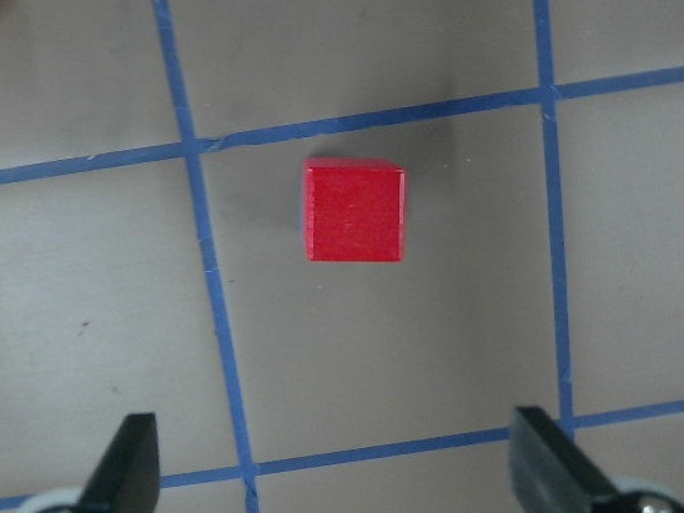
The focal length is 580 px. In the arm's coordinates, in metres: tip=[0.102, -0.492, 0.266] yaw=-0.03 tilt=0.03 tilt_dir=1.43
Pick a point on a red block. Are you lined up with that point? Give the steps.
Red block: at (355, 197)
Going straight down, the gripper lands at: (303, 262)
Error right in the image ≈ 0.028 m
Error up in the image ≈ 0.052 m
Image right, in the arm's axes = (cos(yaw), sin(yaw)) = (cos(-0.03), sin(-0.03)) = (1.000, -0.030)
Image up, in the arm's axes = (-sin(yaw), cos(yaw)) = (0.030, 1.000)
Move = error right × image right + error up × image up = 0.028 × (1.000, -0.030) + 0.052 × (0.030, 1.000) = (0.030, 0.051) m
New position = tip + move = (0.102, -0.492) + (0.030, 0.051) = (0.132, -0.441) m
Length of the move = √(0.030² + 0.051²) = 0.059 m
Lined up (within 0.02 m)? 0.059 ≥ 0.02, so no
